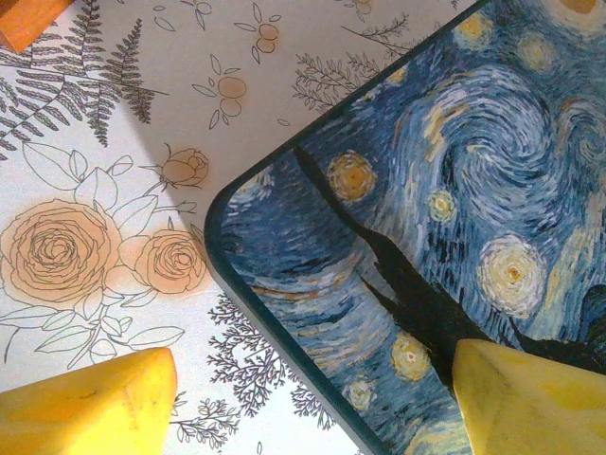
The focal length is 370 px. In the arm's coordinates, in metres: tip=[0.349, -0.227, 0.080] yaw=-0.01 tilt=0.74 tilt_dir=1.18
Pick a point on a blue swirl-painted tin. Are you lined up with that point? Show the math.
Blue swirl-painted tin: at (425, 190)
Where the gripper would land if it went straight down: (313, 363)
Gap right in the picture ≈ 0.029 m
Gap up in the picture ≈ 0.044 m
Picture right, in the arm's axes = (cos(yaw), sin(yaw)) = (cos(-0.01), sin(-0.01)) = (1.000, -0.010)
Picture up, in the arm's axes = (-sin(yaw), cos(yaw)) = (0.010, 1.000)
Move = gap right * picture right + gap up * picture up = 0.029 * (1.000, -0.010) + 0.044 * (0.010, 1.000) = (0.029, 0.044) m
Target = tip + move = (0.349, -0.227) + (0.029, 0.044) = (0.378, -0.183) m
Length of the move = sqrt(0.029^2 + 0.044^2) = 0.053 m
Lined up (within 0.02 m)? 0.053 >= 0.02, so no
